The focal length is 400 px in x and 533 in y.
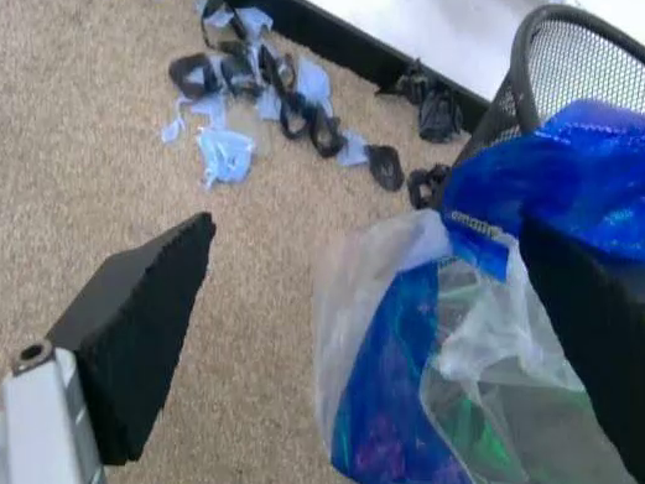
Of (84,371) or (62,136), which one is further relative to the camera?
(62,136)

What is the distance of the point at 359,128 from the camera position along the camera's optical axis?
528mm

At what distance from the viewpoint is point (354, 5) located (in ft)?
1.676

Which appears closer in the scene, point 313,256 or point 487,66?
point 313,256

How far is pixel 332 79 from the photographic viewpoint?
544 millimetres

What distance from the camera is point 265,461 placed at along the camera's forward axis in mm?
340

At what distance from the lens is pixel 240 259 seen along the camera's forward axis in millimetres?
399

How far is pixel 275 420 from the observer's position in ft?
1.164

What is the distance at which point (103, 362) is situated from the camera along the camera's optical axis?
79 millimetres

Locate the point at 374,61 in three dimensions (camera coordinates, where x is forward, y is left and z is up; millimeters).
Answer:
(553, -73, 189)

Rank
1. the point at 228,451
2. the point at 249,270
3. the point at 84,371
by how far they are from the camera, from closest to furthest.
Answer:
1. the point at 84,371
2. the point at 228,451
3. the point at 249,270

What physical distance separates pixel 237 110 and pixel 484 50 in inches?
13.24

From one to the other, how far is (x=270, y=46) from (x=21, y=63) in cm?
26.6

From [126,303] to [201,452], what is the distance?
27.3 cm

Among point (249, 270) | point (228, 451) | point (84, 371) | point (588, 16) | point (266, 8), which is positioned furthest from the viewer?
point (266, 8)

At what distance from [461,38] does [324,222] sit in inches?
10.73

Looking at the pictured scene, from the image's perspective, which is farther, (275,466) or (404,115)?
(404,115)

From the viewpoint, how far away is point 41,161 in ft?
1.204

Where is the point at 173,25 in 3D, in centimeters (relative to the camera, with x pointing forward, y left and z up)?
(48.2, 17.9, 19.6)

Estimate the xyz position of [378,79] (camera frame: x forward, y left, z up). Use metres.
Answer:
(0.567, -0.081, 0.174)

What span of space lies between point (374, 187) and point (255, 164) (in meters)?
0.148

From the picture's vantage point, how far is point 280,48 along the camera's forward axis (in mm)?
526

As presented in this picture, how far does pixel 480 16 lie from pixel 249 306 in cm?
39.8
